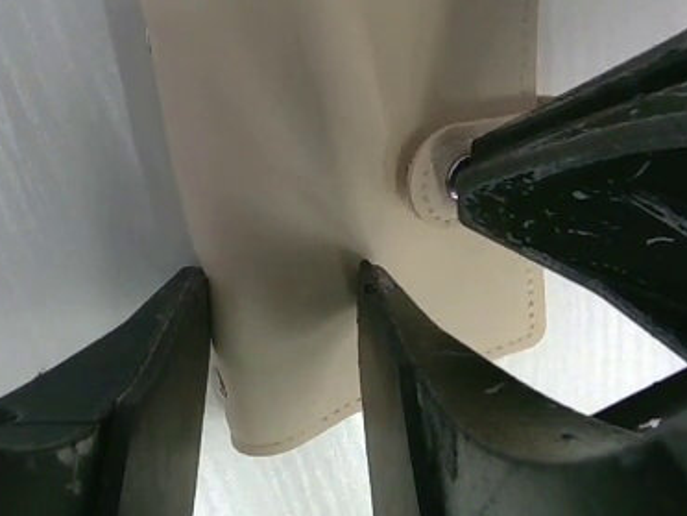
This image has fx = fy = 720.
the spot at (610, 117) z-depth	10 cm
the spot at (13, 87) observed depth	12 cm
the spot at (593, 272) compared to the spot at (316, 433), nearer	the spot at (593, 272)
